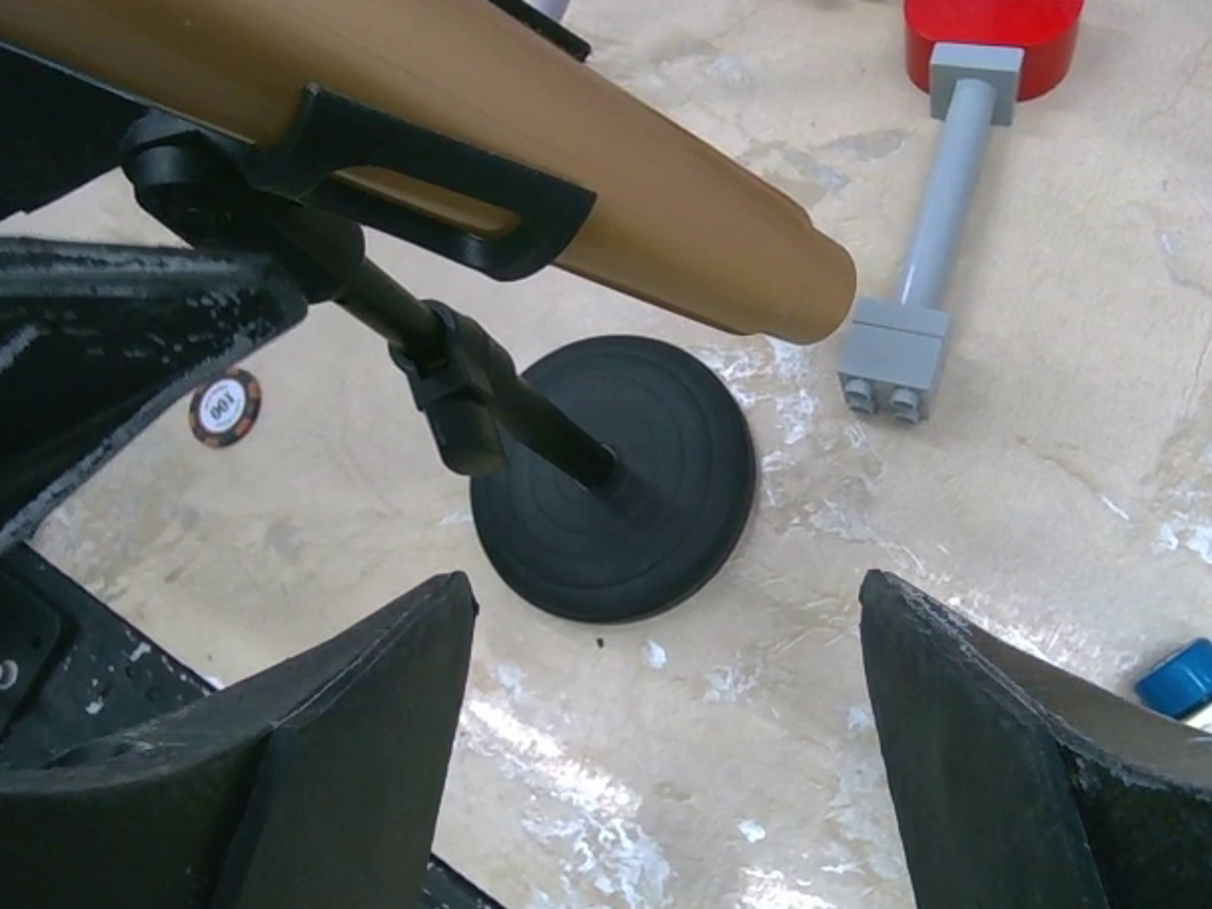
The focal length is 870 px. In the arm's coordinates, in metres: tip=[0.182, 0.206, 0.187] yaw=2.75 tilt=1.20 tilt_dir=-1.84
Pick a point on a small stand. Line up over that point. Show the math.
Small stand: pixel (613, 494)
Going straight down, the gripper lands at: (812, 731)
Error right in the image: about -0.066 m
Error up in the image: about 0.087 m
Image right, in the arm's axes = (cos(yaw), sin(yaw)) = (cos(2.75), sin(2.75)) = (-0.924, 0.382)
Image up, in the arm's axes = (-sin(yaw), cos(yaw)) = (-0.382, -0.924)
Move = error right * image right + error up * image up = -0.066 * (-0.924, 0.382) + 0.087 * (-0.382, -0.924) = (0.028, -0.106) m
Target = tip + move = (0.182, 0.206) + (0.028, -0.106) = (0.210, 0.100) m
Length of the move = sqrt(0.028^2 + (-0.106)^2) = 0.110 m
Lined up before moving (within 0.02 m)? 0.110 >= 0.02, so no
